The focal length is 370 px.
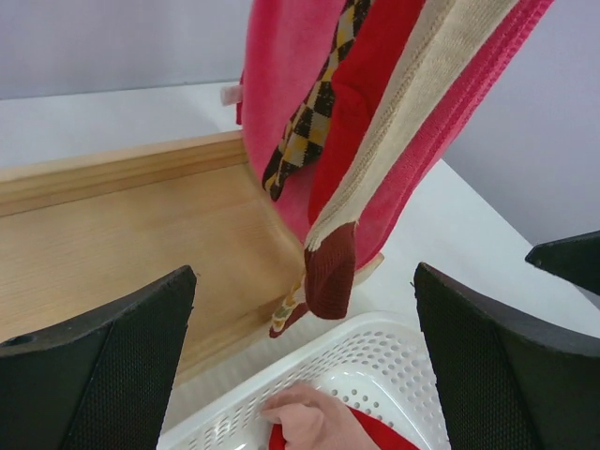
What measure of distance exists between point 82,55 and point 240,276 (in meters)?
0.36

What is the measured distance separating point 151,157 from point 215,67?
0.28 metres

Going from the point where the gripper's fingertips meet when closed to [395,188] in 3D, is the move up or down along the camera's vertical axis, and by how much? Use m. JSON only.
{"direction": "up", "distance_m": 0.047}

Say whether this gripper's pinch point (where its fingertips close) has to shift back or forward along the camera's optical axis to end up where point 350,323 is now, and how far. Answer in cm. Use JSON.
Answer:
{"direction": "forward", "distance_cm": 15.5}

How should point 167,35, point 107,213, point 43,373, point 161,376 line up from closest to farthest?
point 43,373 < point 161,376 < point 107,213 < point 167,35

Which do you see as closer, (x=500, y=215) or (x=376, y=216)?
(x=376, y=216)

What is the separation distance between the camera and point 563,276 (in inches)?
9.18

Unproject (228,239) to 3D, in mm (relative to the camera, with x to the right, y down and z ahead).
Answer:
(-87, 15, 416)

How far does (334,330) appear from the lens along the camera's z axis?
0.971 feet

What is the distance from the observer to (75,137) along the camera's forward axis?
0.44 metres

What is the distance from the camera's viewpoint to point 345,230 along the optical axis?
0.16 metres

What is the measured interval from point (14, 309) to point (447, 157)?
0.72 meters

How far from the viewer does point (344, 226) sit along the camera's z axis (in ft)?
0.51

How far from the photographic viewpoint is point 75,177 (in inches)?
14.17

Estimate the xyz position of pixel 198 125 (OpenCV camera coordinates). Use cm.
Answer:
(-15.5, -14.6, 52.9)

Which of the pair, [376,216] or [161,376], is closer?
[161,376]

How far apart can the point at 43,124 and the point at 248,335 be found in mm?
364

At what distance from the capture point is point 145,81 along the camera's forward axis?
544mm

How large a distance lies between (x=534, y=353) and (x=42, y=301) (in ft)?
1.20

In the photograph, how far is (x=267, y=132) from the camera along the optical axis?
1.224 ft

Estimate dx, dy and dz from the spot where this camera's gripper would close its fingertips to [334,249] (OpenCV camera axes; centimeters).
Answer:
(1.4, -0.9, 0.8)

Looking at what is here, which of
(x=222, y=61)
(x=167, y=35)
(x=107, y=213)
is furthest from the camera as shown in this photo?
(x=222, y=61)

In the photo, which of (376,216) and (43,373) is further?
(376,216)

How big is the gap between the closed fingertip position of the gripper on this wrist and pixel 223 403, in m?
0.14

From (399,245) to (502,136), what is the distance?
0.33 meters

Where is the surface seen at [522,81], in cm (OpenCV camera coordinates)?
(36.2, -24.2, 60.5)

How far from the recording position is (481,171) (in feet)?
2.30
